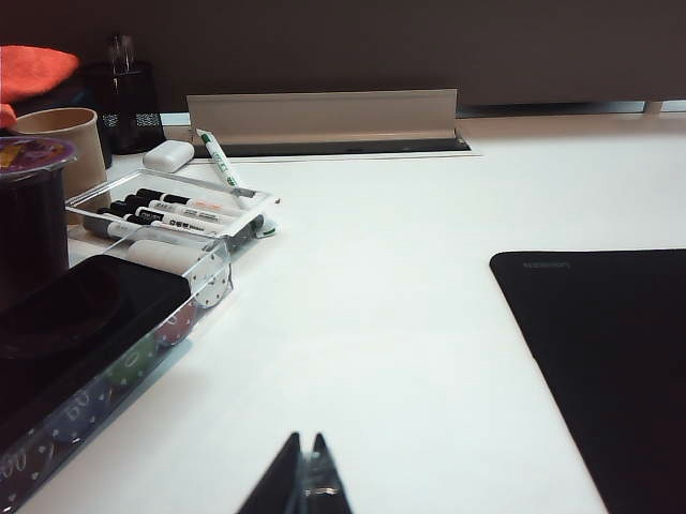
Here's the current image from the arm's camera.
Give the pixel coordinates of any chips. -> (75, 407)
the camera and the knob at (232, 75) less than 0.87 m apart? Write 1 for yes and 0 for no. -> This photo doesn't show any knob.
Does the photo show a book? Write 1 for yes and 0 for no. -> 0
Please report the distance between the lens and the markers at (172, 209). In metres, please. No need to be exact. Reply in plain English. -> The distance between the lens and the markers at (172, 209) is 0.45 m.
